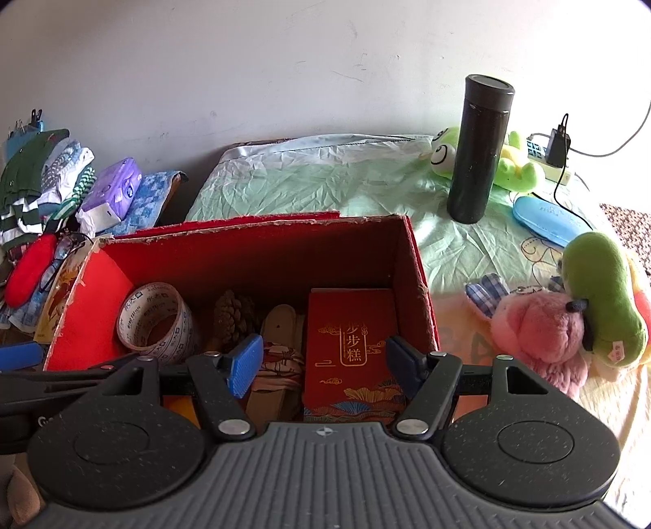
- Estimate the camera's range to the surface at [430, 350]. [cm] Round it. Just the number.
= 16
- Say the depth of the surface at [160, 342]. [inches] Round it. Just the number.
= 9
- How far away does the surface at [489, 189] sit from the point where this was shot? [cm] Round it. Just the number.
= 36
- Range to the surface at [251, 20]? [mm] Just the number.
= 395
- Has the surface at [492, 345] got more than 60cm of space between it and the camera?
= no
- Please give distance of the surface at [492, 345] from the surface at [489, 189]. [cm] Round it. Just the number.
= 20
